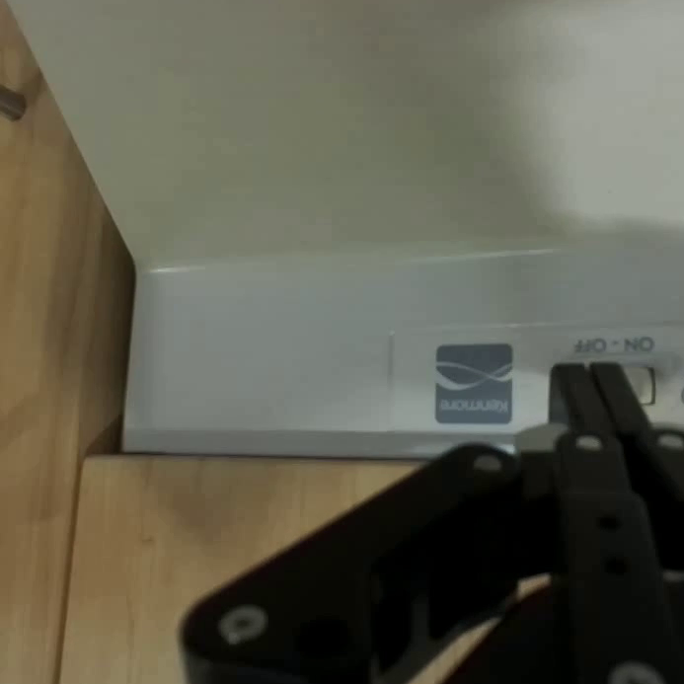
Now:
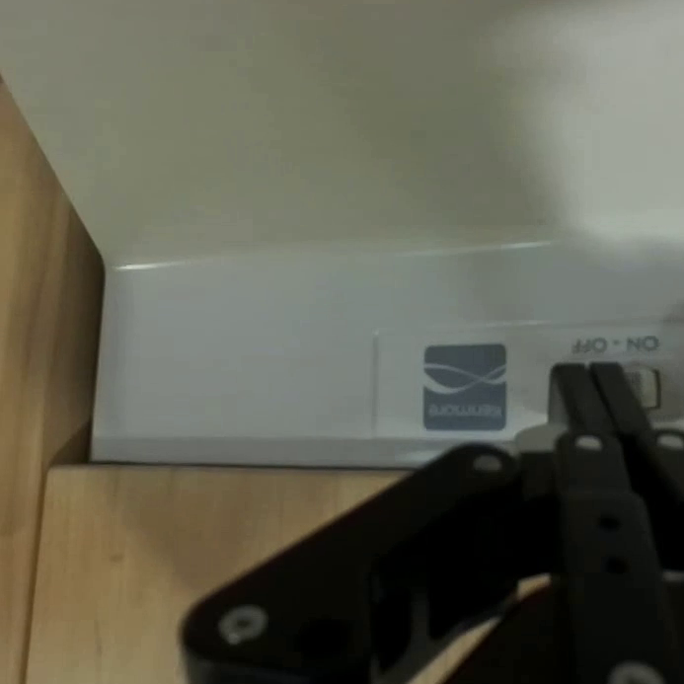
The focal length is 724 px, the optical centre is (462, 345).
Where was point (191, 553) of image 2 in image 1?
[218, 536]
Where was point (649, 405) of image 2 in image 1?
[646, 402]
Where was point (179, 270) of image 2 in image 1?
[206, 274]
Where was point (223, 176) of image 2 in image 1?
[251, 186]
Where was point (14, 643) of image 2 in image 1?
[51, 620]
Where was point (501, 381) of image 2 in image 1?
[508, 378]
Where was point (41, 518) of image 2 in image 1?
[77, 504]
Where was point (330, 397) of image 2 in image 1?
[347, 392]
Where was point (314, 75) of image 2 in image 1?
[339, 97]
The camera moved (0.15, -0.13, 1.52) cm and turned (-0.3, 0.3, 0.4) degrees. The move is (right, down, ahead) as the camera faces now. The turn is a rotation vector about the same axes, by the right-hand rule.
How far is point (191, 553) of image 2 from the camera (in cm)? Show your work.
In image 1: (218, 536)
Lens distortion: small
Corrected for the turn = (218, 536) rotated by (0.3, -0.3, -0.4) degrees = (215, 534)
Parallax in x = 215 - 191 = 24 px
Pixels from centre = 215 - 462 = -247 px
Depth = (focal length · move right - pixels from centre · move ahead) / parallax = (724 · 0.15 - (-247) · 1.52) / 24 = (108.6 - (-375.44)) / 24 = 484.04 / 24 = 20.2 cm
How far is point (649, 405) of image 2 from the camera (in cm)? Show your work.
In image 1: (646, 402)
Lens distortion: small
Corrected for the turn = (646, 402) rotated by (0.3, -0.3, -0.4) degrees = (642, 397)
Parallax in y = 397 - 405 = -8 px, too small to triangulate
Depth by eye ≈ 18.4 cm
